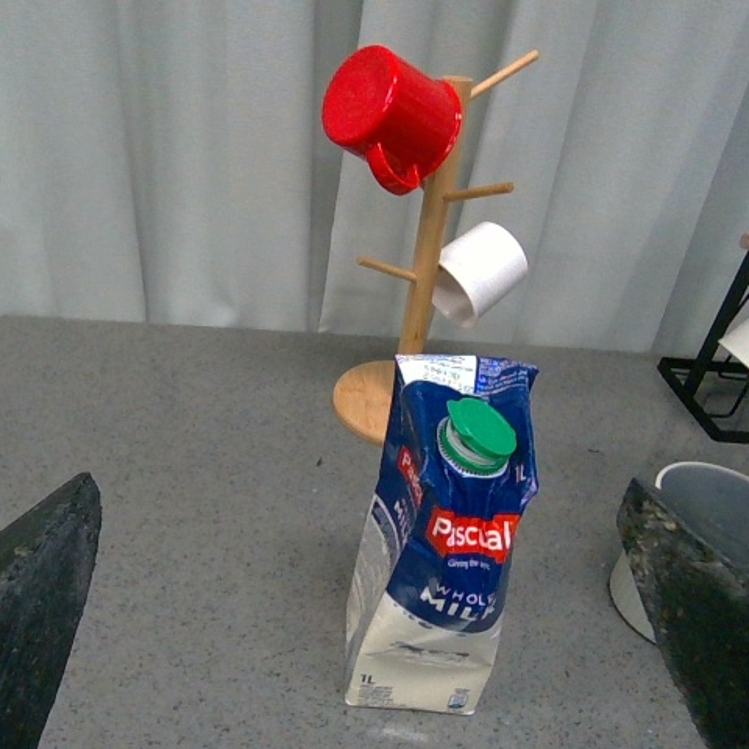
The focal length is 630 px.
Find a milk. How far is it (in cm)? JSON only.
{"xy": [448, 546], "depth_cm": 25.4}
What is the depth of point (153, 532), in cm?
45.3
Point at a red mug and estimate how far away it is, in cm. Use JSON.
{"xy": [387, 111], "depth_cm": 38.6}
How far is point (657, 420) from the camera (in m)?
0.61
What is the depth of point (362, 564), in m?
0.37
